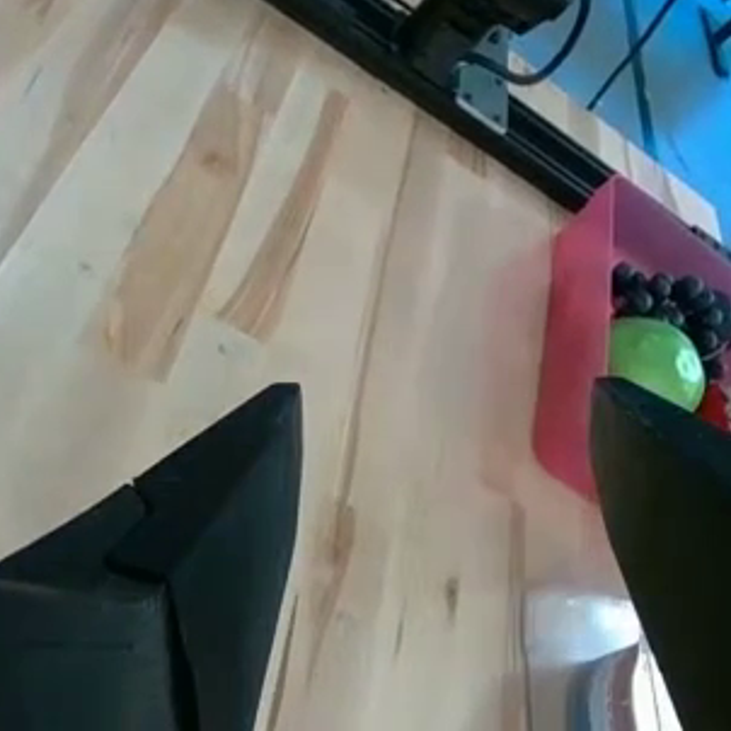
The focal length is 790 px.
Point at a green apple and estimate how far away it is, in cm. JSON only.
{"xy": [652, 354], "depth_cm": 48.0}
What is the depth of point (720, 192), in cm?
339.9
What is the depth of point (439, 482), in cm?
42.7
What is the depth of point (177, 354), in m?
0.373
